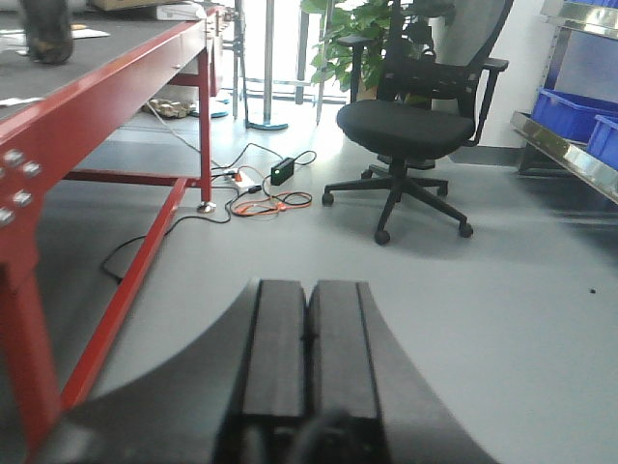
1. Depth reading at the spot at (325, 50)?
9.7 feet
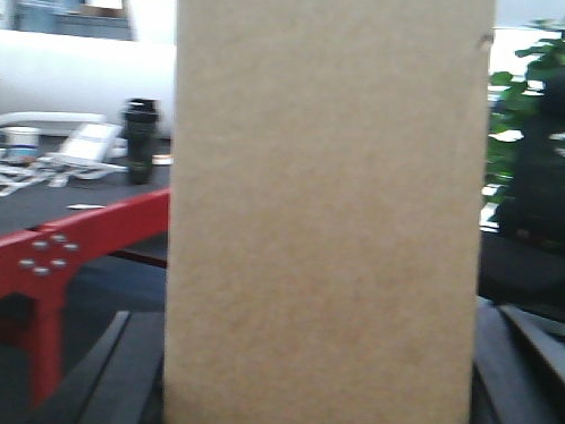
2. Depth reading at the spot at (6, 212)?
4.0 feet
